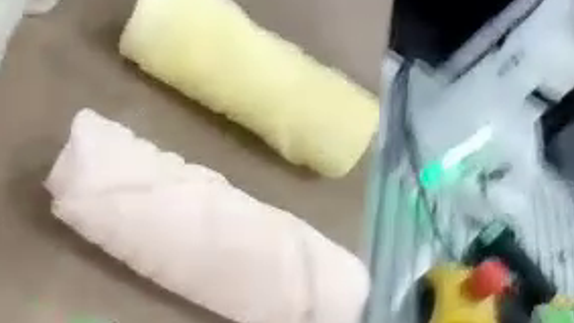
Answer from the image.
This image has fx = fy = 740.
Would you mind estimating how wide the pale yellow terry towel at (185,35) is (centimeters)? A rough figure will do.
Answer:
7 cm
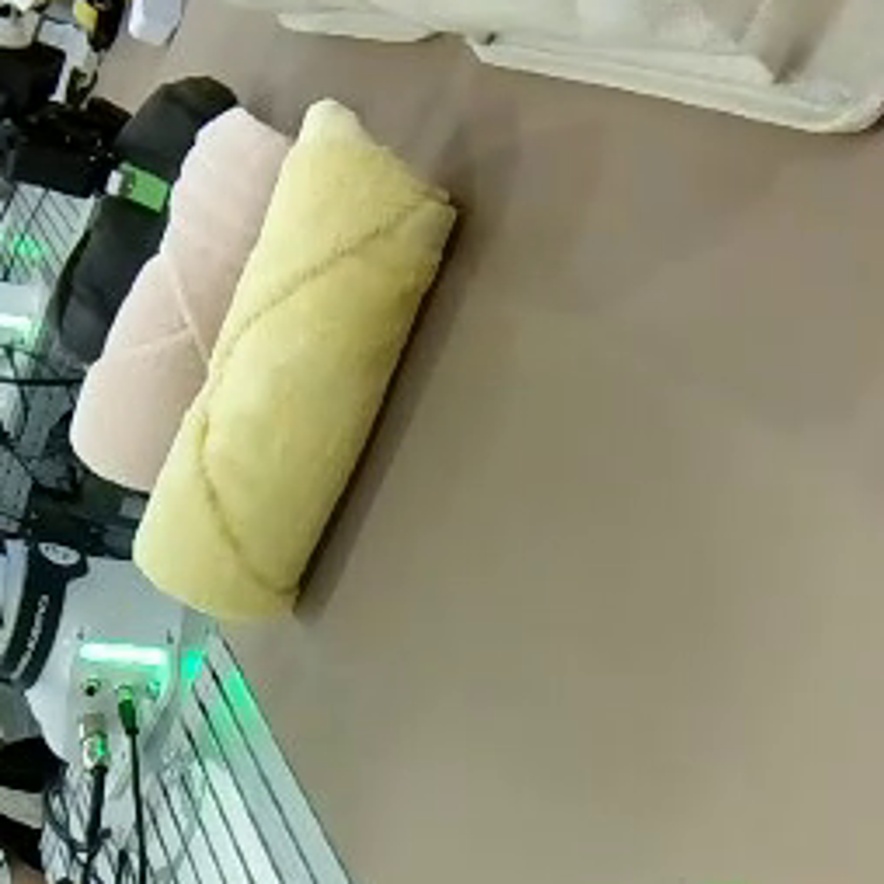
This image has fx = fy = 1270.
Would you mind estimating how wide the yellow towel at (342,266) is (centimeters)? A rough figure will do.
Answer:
8 cm
